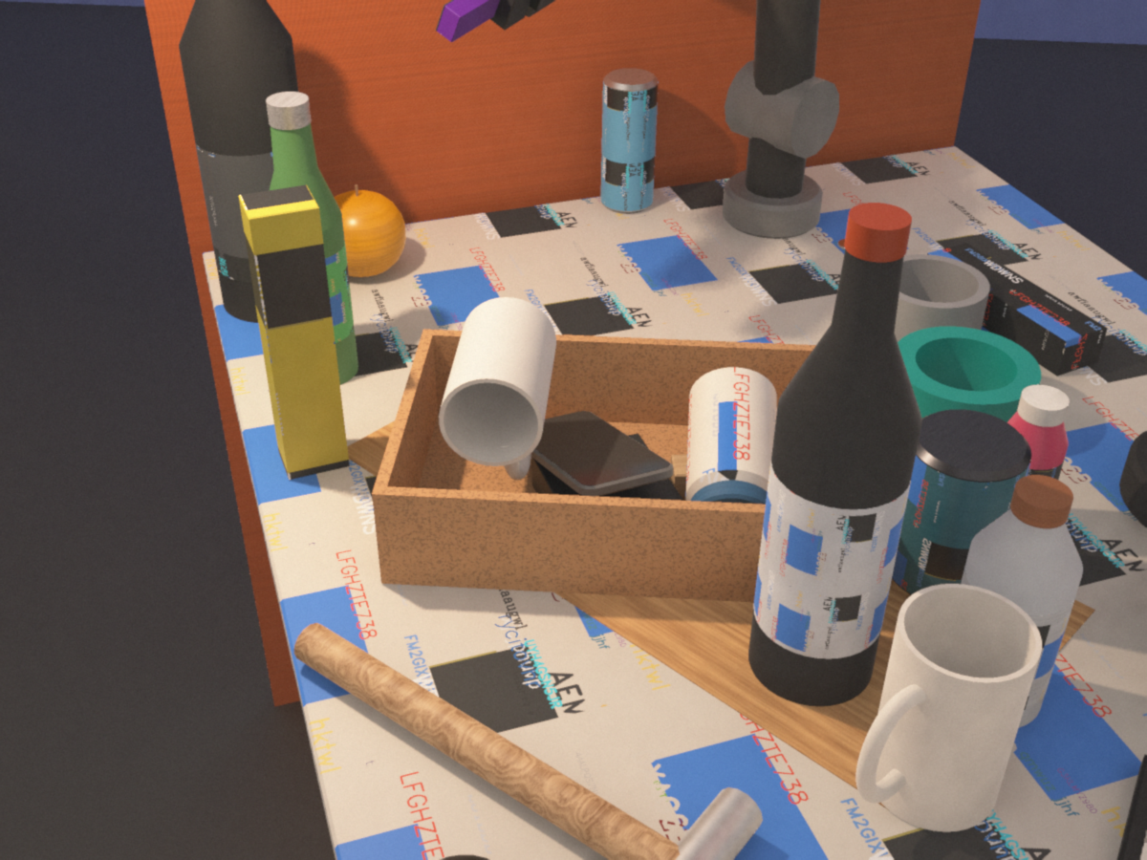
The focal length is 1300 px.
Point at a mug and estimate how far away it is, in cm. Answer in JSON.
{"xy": [947, 709], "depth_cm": 64.5}
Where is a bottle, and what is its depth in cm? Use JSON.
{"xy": [838, 483], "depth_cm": 67.2}
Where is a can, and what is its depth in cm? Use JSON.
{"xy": [628, 139], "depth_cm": 125.4}
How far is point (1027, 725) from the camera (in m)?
0.76
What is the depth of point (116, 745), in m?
1.56
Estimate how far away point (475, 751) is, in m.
0.71
